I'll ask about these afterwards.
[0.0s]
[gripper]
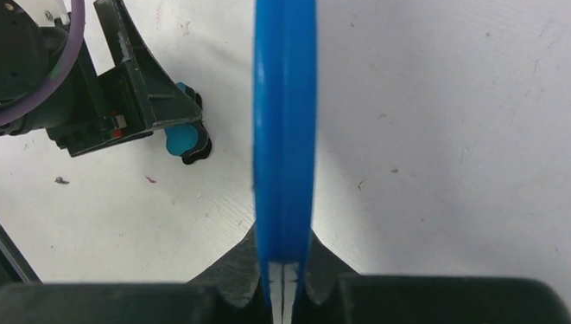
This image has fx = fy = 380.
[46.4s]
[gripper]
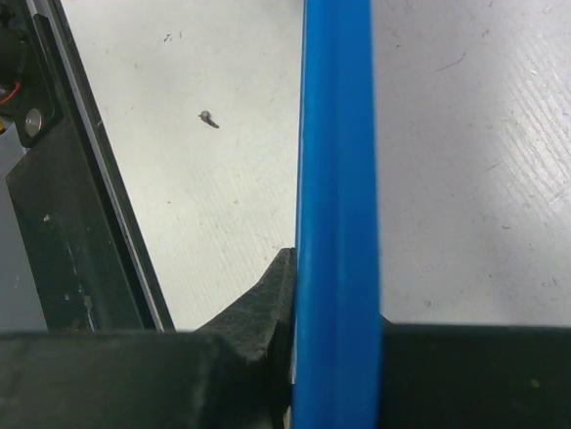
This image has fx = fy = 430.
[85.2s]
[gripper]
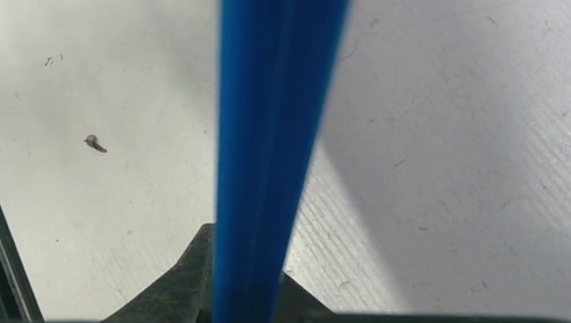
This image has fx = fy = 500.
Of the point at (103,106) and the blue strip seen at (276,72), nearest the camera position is the blue strip seen at (276,72).
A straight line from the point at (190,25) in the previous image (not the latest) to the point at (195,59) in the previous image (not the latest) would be 3.1 cm long.
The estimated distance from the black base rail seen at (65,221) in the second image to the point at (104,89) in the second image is 14.1 cm.
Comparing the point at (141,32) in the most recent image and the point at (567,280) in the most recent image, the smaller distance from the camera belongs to the point at (567,280) in the most recent image.
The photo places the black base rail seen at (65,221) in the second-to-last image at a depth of 45.1 cm.
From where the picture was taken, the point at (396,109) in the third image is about 27.6 cm away.
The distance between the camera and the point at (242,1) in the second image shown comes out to 34.0 cm.
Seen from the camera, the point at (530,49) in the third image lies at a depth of 25.4 cm.
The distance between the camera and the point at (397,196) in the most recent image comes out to 27.0 cm.
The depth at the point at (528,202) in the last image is 24.5 cm.
